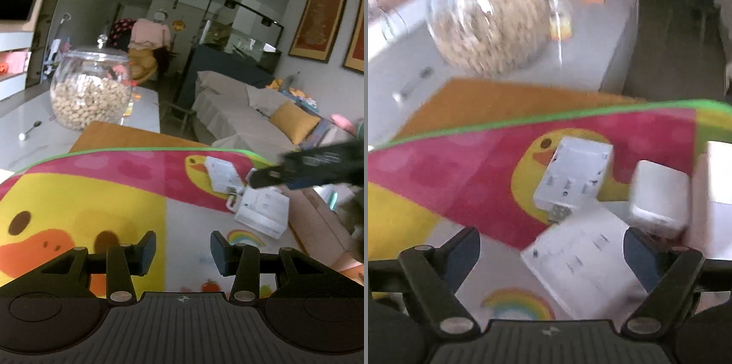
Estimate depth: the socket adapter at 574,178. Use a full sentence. The camera sees the socket adapter at 574,178 at a depth of 26 cm.
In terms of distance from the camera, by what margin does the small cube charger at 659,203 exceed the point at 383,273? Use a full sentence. Taking the point at 383,273 as the reference, the small cube charger at 659,203 is farther away by 13 cm.
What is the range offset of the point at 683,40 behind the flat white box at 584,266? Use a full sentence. How much farther the point at 683,40 is than the flat white box at 584,266 from the camera: 133 cm.
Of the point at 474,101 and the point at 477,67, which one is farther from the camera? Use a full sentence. When the point at 477,67 and the point at 474,101 are compared by camera distance, the farther is the point at 477,67.
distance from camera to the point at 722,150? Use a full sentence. The z-distance from the camera to the point at 722,150 is 20 cm.
